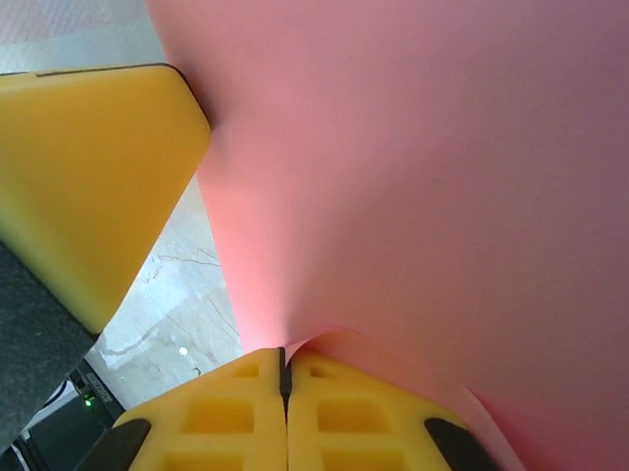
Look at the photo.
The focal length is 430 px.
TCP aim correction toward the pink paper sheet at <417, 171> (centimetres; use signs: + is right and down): (1.5, -5.4)
